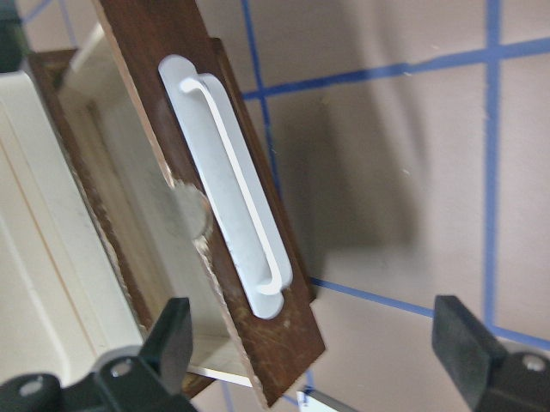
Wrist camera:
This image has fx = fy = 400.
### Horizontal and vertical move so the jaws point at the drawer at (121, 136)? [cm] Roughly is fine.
Left: 16 centimetres, then up: 6 centimetres

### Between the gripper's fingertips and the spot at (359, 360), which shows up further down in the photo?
The spot at (359, 360)

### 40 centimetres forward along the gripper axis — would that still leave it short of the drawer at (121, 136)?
No

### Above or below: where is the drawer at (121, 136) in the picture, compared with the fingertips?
Above

